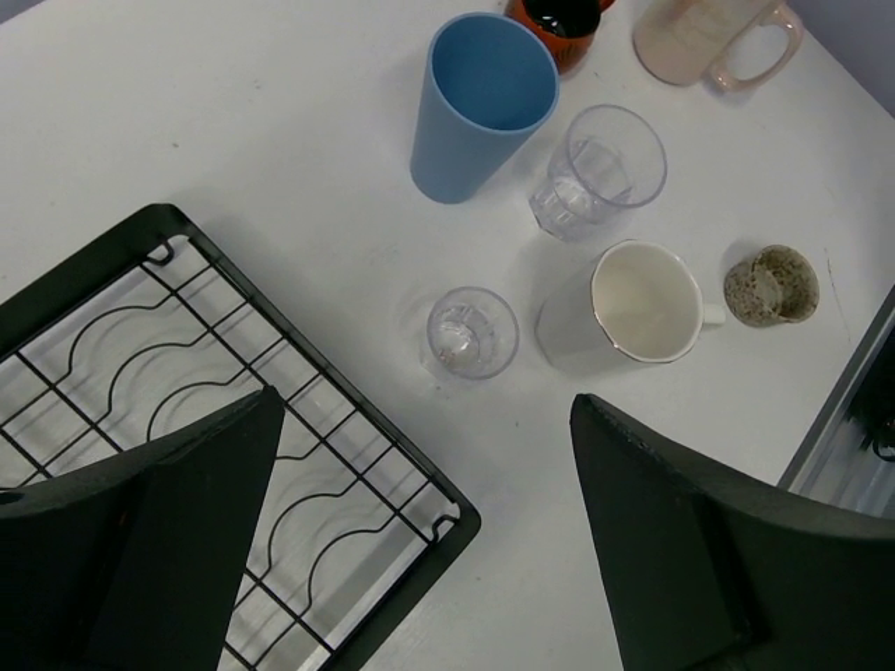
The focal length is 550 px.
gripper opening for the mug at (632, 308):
7.6 cm
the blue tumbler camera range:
39.0 cm
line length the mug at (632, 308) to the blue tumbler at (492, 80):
19.2 cm
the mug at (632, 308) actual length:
11.5 cm
